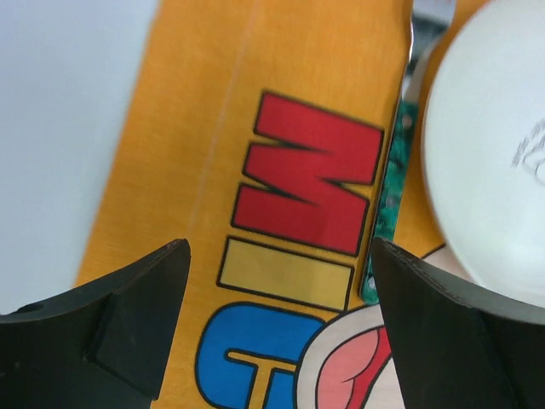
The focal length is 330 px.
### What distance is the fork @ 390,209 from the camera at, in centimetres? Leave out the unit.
18.8

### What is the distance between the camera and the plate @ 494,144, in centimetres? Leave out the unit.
19.9

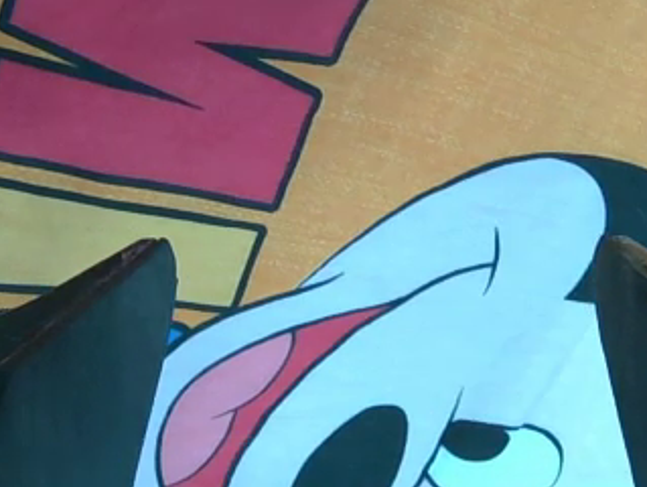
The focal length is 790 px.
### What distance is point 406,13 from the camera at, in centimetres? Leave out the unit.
18.7

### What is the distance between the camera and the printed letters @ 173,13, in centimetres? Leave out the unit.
16.7

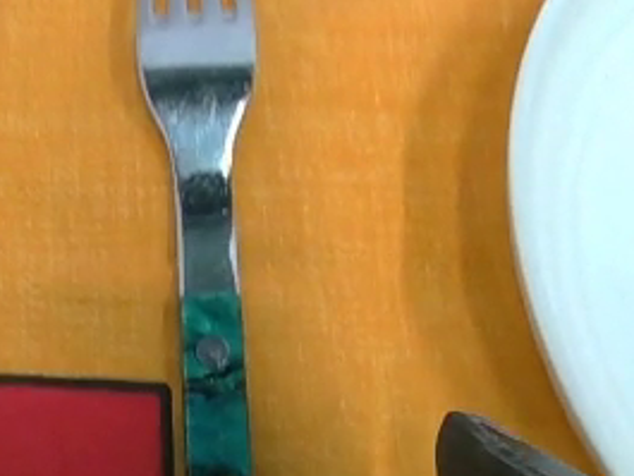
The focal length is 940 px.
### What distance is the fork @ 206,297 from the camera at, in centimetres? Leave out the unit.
18.1

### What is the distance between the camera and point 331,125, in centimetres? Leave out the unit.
20.7

